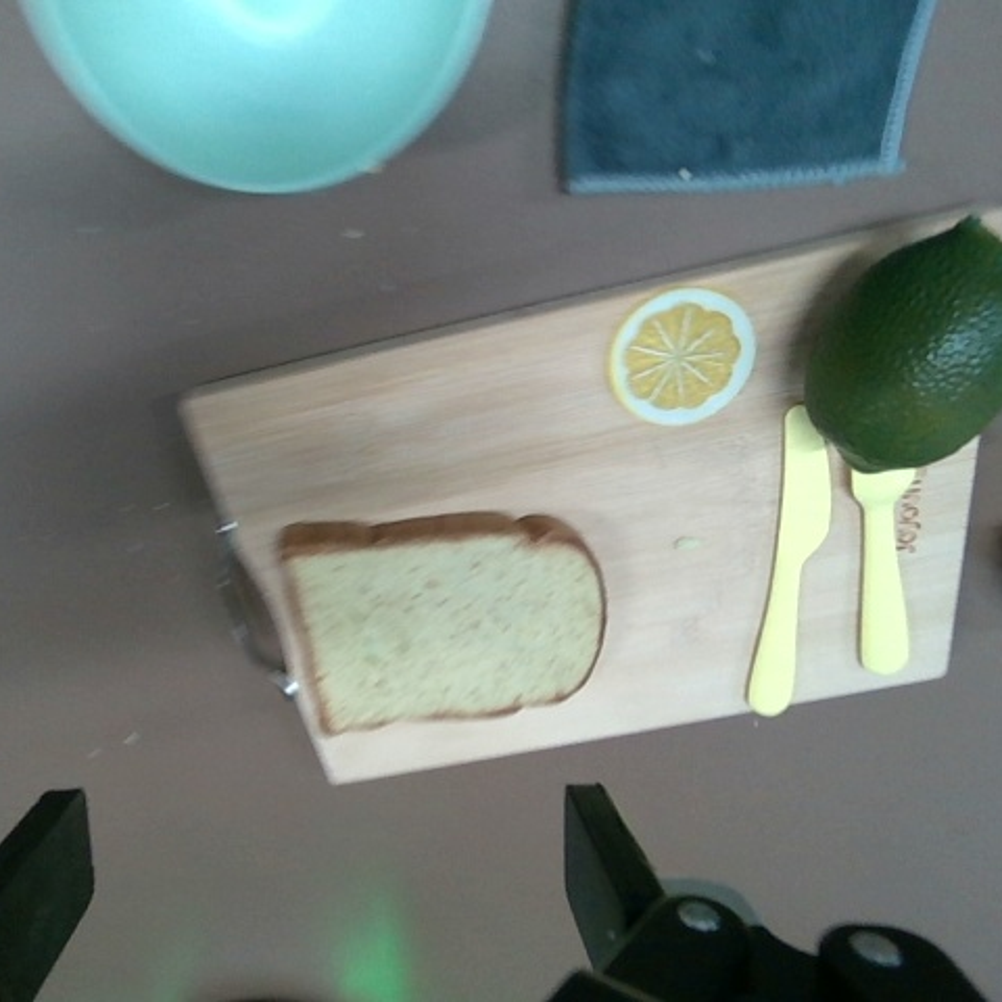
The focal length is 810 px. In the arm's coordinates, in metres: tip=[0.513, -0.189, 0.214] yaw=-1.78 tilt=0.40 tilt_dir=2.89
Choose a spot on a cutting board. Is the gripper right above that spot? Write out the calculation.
Cutting board: at (487, 416)
Going straight down, the gripper lands at: (359, 408)
Error right in the image ≈ 0.055 m
Error up in the image ≈ -0.004 m
Image right, in the arm's axes = (cos(yaw), sin(yaw)) = (cos(-1.78), sin(-1.78)) = (-0.208, -0.978)
Image up, in the arm's axes = (-sin(yaw), cos(yaw)) = (0.978, -0.208)
Move = error right × image right + error up × image up = 0.055 × (-0.208, -0.978) + (-0.004) × (0.978, -0.208) = (-0.015, -0.053) m
Goal = tip + move = (0.513, -0.189) + (-0.015, -0.053) = (0.498, -0.242) m
Length of the move = √((-0.015)² + (-0.053)²) = 0.055 m
Lined up (within 0.02 m)? 0.055 ≥ 0.02, so no
